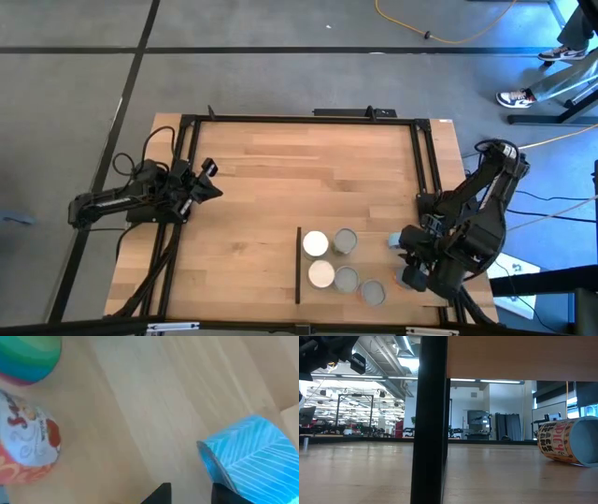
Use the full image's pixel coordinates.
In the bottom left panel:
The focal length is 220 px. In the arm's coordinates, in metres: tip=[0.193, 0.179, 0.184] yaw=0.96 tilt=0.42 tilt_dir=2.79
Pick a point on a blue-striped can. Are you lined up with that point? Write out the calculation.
Blue-striped can: at (260, 469)
Spot straight below the gripper: (197, 482)
Offset right in the picture ≈ 0.028 m
Offset up in the picture ≈ 0.010 m
Picture right, in the arm's axes = (cos(yaw), sin(yaw)) = (cos(0.96), sin(0.96)) = (0.574, 0.819)
Picture up, in the arm's axes = (-sin(yaw), cos(yaw)) = (-0.819, 0.574)
Move = offset right · picture right + offset up · picture up = 0.028 · (0.574, 0.819) + 0.010 · (-0.819, 0.574) = (0.008, 0.029) m
New position = tip + move = (0.193, 0.179) + (0.008, 0.029) = (0.201, 0.208) m
Distance to move = √(0.008² + 0.029²) = 0.030 m
Lined up (within 0.02 m)? 0.030 ≥ 0.02, so no
